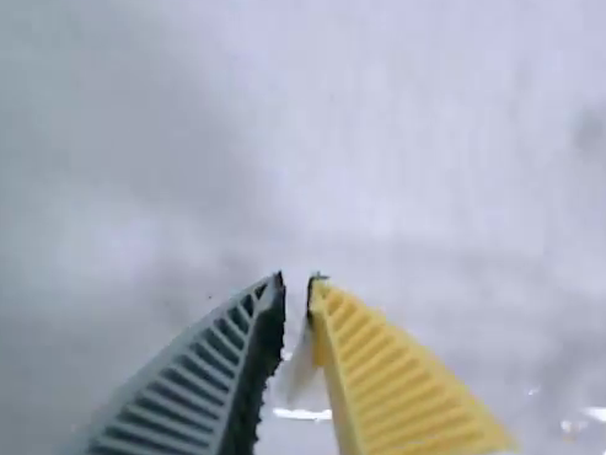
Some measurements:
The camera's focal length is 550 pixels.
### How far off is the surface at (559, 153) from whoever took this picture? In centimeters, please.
The depth is 13 cm.

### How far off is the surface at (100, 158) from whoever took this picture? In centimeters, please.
Depth: 14 cm.

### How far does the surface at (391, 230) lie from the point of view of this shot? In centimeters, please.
14 cm.

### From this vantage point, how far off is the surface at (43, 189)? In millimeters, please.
Somewhere near 144 mm.

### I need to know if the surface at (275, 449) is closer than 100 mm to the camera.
no

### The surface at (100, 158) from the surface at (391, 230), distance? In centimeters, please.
It comes to 8 cm.

